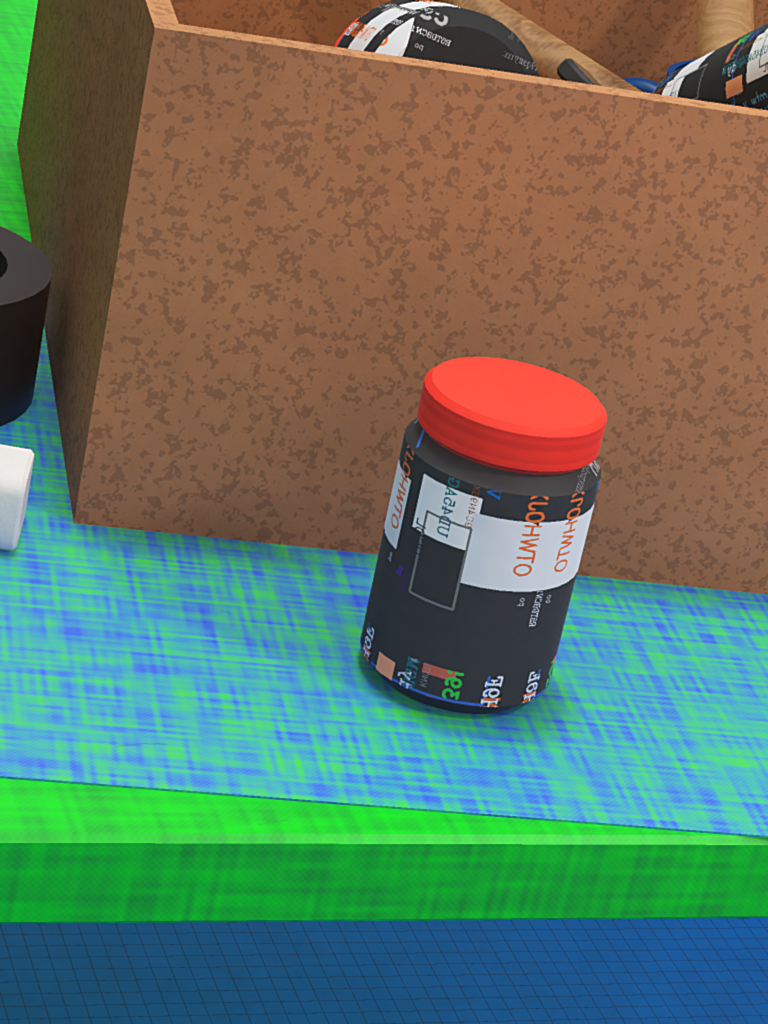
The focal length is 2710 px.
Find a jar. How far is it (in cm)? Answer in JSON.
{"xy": [484, 535], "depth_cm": 80.0}
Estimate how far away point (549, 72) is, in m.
1.13
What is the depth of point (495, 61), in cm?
99.4
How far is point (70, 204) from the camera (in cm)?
100.8
